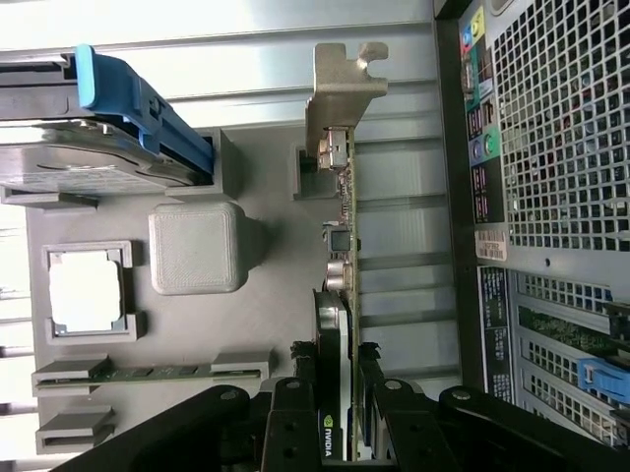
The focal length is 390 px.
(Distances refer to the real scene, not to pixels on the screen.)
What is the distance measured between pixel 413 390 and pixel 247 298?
0.560 feet

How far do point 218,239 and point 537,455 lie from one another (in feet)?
0.319

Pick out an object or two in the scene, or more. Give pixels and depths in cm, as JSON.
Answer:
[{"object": "metal bracket", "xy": [345, 74], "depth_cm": 12.2}, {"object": "gpu", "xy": [337, 324], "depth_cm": 14.2}, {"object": "hard drive", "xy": [89, 158], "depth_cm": 13.9}]

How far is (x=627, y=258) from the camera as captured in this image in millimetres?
133

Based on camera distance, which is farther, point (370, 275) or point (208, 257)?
point (370, 275)

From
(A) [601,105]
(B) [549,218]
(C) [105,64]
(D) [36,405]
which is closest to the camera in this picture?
(C) [105,64]

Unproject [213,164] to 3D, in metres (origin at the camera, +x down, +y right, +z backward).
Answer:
(-0.044, -0.058, -0.221)

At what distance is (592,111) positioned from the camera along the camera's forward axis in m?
0.147

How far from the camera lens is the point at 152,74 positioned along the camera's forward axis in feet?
0.860

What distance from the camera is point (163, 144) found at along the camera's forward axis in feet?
0.485

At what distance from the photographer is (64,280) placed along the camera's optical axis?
24.1cm

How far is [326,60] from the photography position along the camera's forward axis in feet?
0.402

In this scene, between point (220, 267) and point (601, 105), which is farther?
point (601, 105)

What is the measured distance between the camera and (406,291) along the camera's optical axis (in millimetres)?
267

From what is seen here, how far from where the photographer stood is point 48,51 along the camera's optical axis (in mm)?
262

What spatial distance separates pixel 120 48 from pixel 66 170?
0.152 meters

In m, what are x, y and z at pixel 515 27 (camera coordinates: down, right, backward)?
(-0.105, 0.099, -0.189)

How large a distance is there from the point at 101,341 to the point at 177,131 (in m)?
0.158
